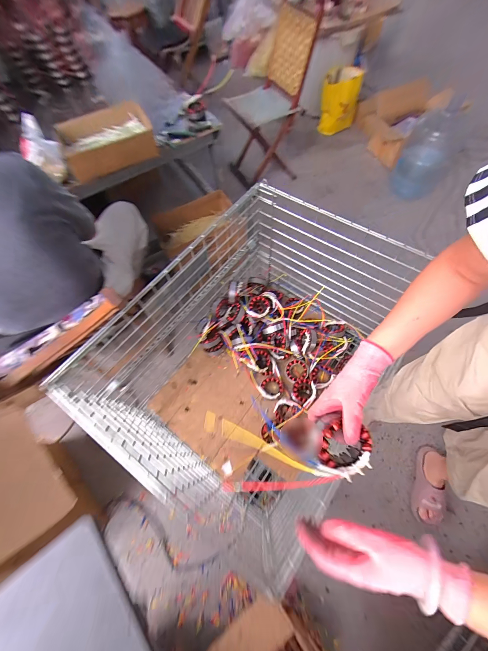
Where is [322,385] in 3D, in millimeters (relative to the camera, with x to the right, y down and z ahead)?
(286, 222, 961)

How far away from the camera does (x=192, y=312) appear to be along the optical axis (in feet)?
3.061

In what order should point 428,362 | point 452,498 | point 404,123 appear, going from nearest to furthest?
point 428,362, point 452,498, point 404,123

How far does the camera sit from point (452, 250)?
36.7cm

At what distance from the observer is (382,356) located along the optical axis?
39.0 centimetres

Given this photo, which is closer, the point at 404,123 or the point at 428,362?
the point at 428,362

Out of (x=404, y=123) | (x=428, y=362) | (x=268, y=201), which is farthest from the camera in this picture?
(x=404, y=123)

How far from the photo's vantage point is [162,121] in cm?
106.7

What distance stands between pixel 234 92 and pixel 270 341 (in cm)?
206.1

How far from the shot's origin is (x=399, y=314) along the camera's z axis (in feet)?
1.298

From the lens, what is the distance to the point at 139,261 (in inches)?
45.24

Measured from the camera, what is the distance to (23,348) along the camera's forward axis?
657mm

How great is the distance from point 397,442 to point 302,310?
639mm

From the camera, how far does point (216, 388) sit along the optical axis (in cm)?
103.8

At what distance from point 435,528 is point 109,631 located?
1094 mm

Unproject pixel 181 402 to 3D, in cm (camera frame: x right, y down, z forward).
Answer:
(-23.9, 29.7, 100.8)

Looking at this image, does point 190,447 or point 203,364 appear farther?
point 203,364

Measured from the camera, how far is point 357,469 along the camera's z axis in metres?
0.389

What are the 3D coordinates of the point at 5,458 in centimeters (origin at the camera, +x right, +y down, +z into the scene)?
(-60.6, 33.8, 66.5)

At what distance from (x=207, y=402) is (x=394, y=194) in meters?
1.591

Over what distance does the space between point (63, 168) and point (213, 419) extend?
3.484 feet

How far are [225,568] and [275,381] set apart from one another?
2.158ft

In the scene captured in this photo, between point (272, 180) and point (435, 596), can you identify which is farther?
point (272, 180)
